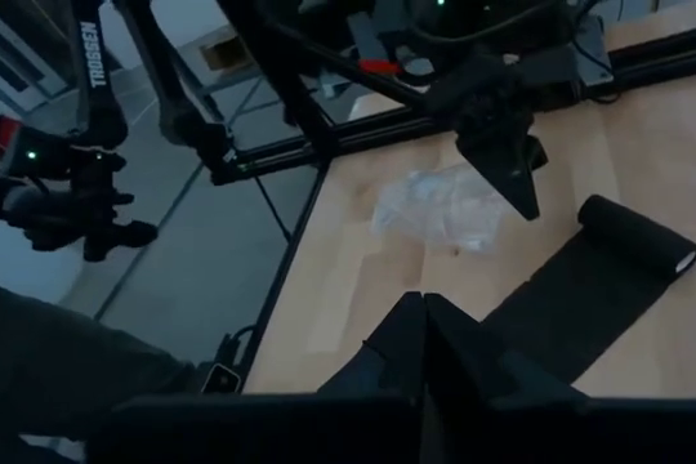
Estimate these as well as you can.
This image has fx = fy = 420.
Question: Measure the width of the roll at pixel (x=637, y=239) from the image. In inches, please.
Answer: 1.6 in

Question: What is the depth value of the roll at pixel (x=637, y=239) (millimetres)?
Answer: 376 mm

